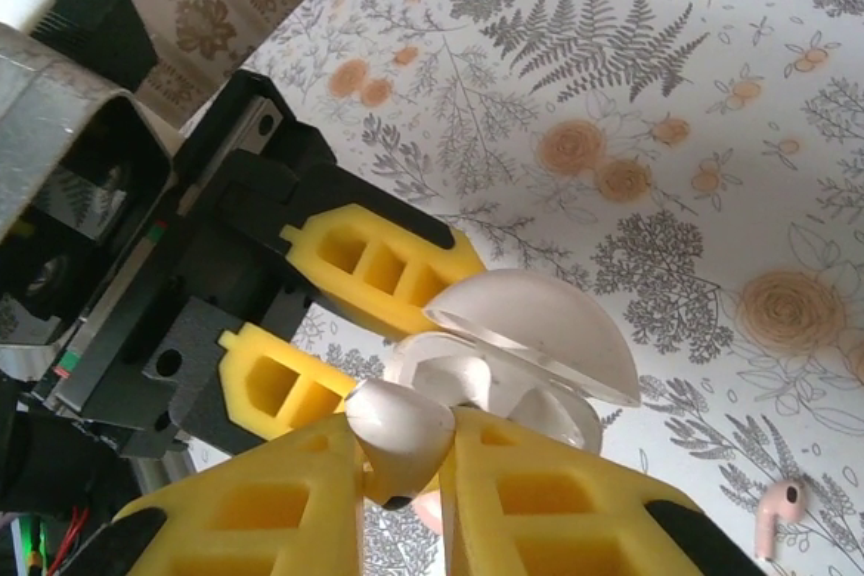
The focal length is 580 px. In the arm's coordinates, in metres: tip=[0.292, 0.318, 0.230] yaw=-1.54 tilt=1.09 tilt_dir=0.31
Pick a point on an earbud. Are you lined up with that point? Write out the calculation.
Earbud: at (783, 502)
Spot straight below the gripper: (403, 440)
Gap right in the image ≈ 0.063 m
Gap up in the image ≈ 0.008 m, ignoring height (the point only appears below the landing spot because of the viewpoint)
Image right, in the arm's axes = (cos(yaw), sin(yaw)) = (cos(-1.54), sin(-1.54)) = (0.031, -1.000)
Image up, in the arm's axes = (-sin(yaw), cos(yaw)) = (1.000, 0.031)
Move = gap right × image right + gap up × image up = 0.063 × (0.031, -1.000) + 0.008 × (1.000, 0.031) = (0.010, -0.063) m
New position = tip + move = (0.292, 0.318) + (0.010, -0.063) = (0.302, 0.255) m
Length of the move = √(0.010² + (-0.063)²) = 0.064 m
Lined up (within 0.02 m)? 0.064 ≥ 0.02, so no
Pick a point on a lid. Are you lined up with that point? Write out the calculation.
Lid: at (533, 316)
Spot straight below the gripper: (403, 440)
Gap right in the image ≈ 0.021 m
Gap up in the image ≈ 0.024 m
Image right, in the arm's axes = (cos(yaw), sin(yaw)) = (cos(-1.54), sin(-1.54)) = (0.031, -1.000)
Image up, in the arm's axes = (-sin(yaw), cos(yaw)) = (1.000, 0.031)
Move = gap right × image right + gap up × image up = 0.021 × (0.031, -1.000) + 0.024 × (1.000, 0.031) = (0.025, -0.020) m
New position = tip + move = (0.292, 0.318) + (0.025, -0.020) = (0.317, 0.298) m
Length of the move = √(0.025² + (-0.020)²) = 0.032 m
Lined up (within 0.02 m)? 0.032 ≥ 0.02, so no
